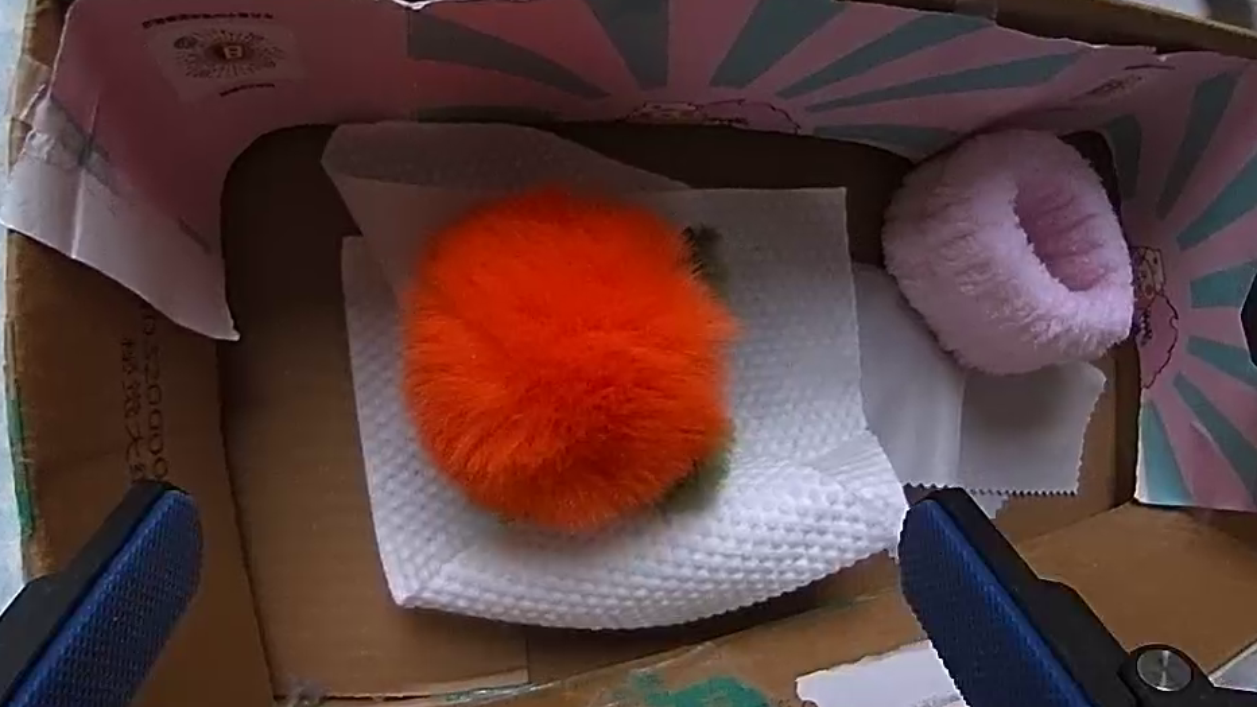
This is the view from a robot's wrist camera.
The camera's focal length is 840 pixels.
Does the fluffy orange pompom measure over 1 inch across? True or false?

true

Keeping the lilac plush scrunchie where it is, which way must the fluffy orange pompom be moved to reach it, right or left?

right

